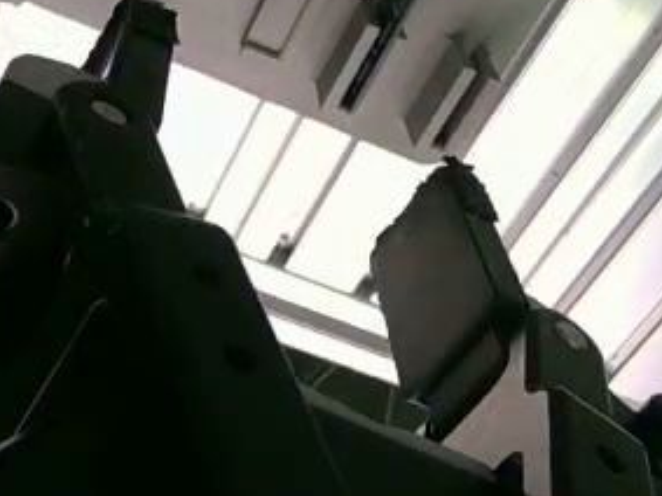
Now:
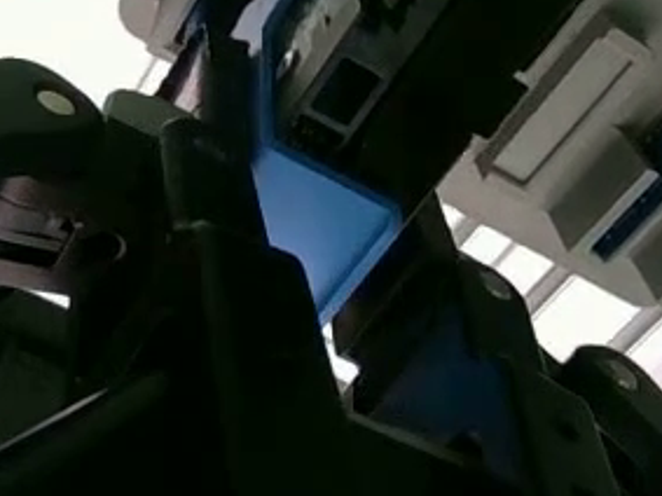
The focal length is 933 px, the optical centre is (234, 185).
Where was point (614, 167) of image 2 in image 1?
[353, 30]
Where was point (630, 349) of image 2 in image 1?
hidden
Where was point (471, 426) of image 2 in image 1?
on the gripper
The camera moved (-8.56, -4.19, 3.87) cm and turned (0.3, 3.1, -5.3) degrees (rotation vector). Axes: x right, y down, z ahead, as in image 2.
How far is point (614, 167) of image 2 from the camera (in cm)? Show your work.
In image 1: (353, 30)
Lens distortion: small
Without the rotation = (353, 30) rotated by (-0.3, -3.1, 5.3) degrees = (315, 45)
Parallax in x = 315 - 614 = -299 px
Pixels from centre = 315 - 234 = 81 px
Depth = (focal length × move right - pixels from centre × move ahead) / parallax = (933 × (-8.56) - 81 × 3.87) / (-299) = (-7986.48 - 313.47) / (-299) = -8299.95 / (-299) = 27.8 cm
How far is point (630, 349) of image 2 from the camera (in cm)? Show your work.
In image 1: hidden, so can't triangulate
Depth by eye ≈ 33.3 cm
